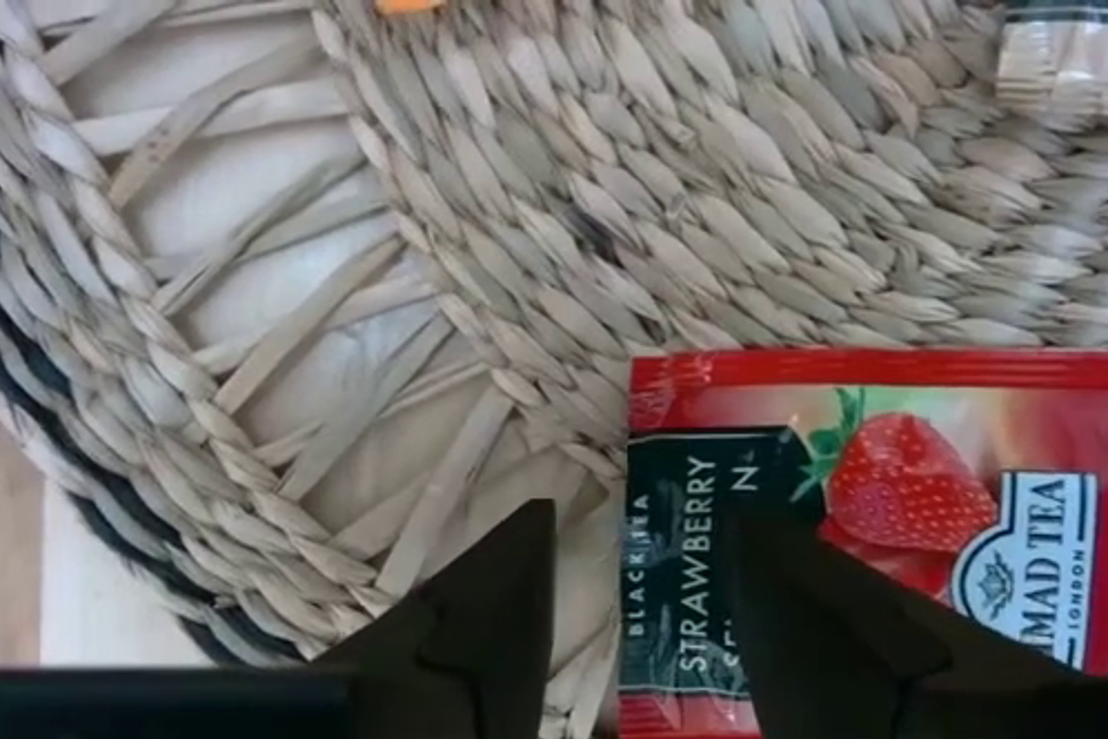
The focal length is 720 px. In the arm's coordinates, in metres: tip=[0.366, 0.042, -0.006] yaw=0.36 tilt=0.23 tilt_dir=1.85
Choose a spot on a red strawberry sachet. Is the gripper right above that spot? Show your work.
Red strawberry sachet: pixel (908, 555)
Spot straight below the gripper: (644, 535)
Offset right in the image ≈ 0.035 m
Offset up in the image ≈ 0.001 m
Image right, in the arm's axes = (cos(yaw), sin(yaw)) = (cos(0.36), sin(0.36)) = (0.936, 0.352)
Image up, in the arm's axes = (-sin(yaw), cos(yaw)) = (-0.352, 0.936)
Move = offset right × image right + offset up × image up = 0.035 × (0.936, 0.352) + 0.001 × (-0.352, 0.936) = (0.032, 0.013) m
Goal = tip + move = (0.366, 0.042) + (0.032, 0.013) = (0.398, 0.055) m
Distance to move = √(0.032² + 0.013²) = 0.035 m
Lined up (within 0.02 m)? 0.035 ≥ 0.02, so no
